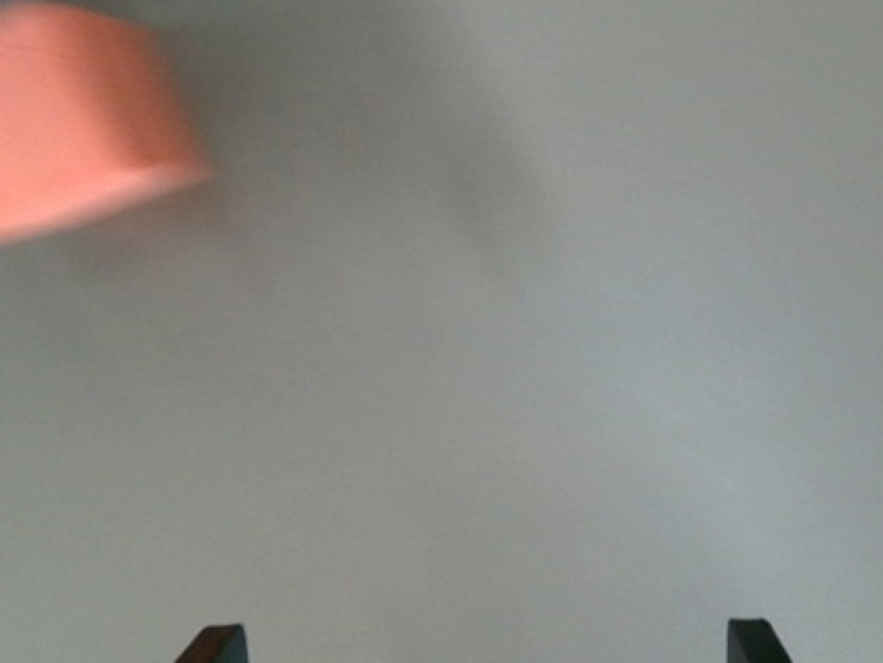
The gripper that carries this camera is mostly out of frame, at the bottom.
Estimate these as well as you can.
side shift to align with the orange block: 151 mm left
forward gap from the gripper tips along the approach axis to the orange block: 111 mm
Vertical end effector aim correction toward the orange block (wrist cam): Up
